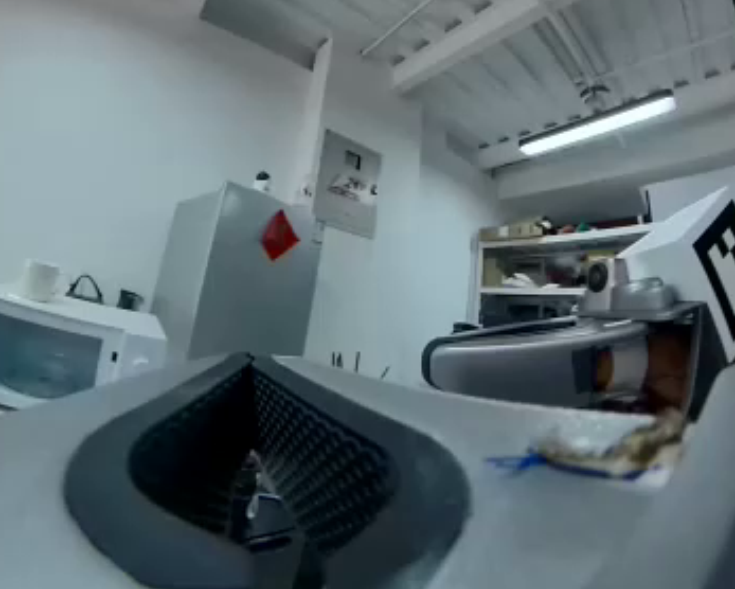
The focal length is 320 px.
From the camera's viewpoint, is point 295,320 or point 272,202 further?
point 295,320

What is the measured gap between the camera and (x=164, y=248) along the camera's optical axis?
1.349m

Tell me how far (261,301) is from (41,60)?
5.410 feet

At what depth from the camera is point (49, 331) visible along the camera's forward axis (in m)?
0.501

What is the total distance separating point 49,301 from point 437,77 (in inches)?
106.76

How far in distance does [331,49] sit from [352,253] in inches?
52.99

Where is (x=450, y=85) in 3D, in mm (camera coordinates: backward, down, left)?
(-2251, -1605, -754)

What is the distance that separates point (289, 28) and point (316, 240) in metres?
1.560

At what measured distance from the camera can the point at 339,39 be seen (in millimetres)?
1707

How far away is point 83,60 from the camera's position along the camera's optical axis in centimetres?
87.8

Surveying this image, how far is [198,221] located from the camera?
1.062 meters

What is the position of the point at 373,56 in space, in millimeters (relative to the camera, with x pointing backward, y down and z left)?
(-1902, -1671, -134)

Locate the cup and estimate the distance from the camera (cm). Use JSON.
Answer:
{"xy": [43, 282], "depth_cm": 51.3}

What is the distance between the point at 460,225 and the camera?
3.042 metres

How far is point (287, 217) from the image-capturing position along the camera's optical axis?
45.83 inches

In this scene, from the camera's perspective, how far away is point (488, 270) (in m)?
3.120

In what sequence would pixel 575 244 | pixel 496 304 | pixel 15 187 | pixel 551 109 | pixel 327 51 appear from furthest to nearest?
pixel 496 304
pixel 575 244
pixel 551 109
pixel 327 51
pixel 15 187

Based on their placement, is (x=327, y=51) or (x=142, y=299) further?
(x=327, y=51)
